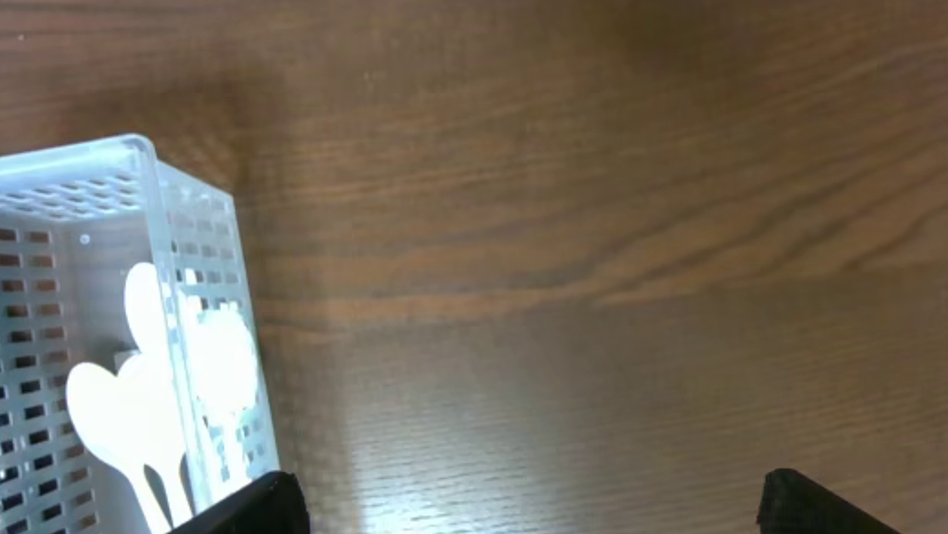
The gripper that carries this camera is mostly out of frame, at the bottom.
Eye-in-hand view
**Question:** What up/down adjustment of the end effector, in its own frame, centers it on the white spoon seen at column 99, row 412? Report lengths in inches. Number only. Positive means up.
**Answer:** -4.7

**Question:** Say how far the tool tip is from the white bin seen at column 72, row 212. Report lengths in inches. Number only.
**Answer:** 13.5

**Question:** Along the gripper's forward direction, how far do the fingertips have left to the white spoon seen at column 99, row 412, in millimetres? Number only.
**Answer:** 197

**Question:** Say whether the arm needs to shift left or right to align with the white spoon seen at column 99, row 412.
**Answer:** left

